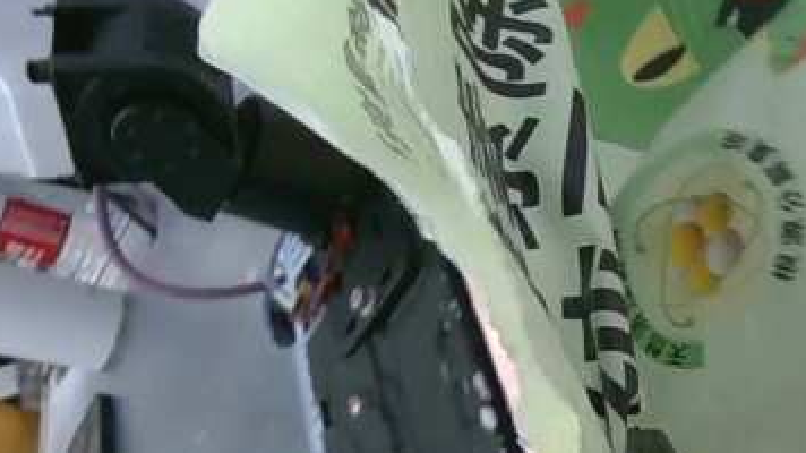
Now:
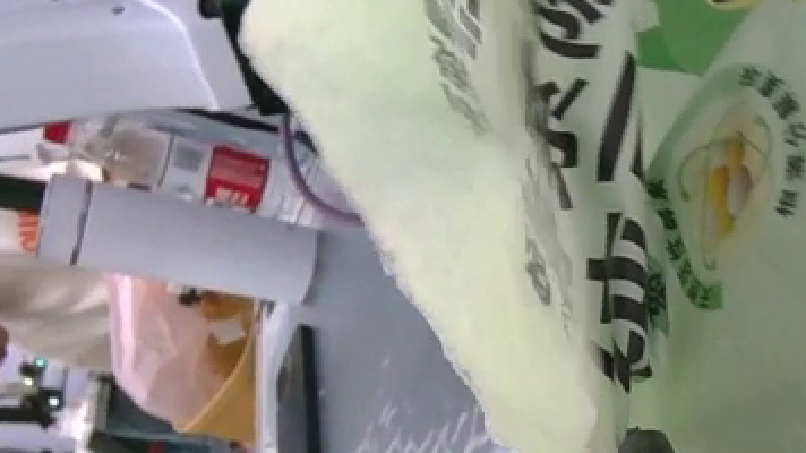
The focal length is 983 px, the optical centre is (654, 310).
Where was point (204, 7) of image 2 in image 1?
[33, 72]
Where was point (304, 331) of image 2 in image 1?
[103, 400]
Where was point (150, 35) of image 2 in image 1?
out of view
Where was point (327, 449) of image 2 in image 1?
out of view
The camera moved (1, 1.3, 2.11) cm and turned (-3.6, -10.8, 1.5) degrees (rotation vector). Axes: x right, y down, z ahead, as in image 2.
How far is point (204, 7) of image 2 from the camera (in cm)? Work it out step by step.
In image 1: (33, 72)
Lens distortion: too large to triangulate
Estimated depth ≈ 41.7 cm
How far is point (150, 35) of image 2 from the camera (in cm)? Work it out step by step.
In image 1: out of view, so can't triangulate
Estimated depth ≈ 41.9 cm
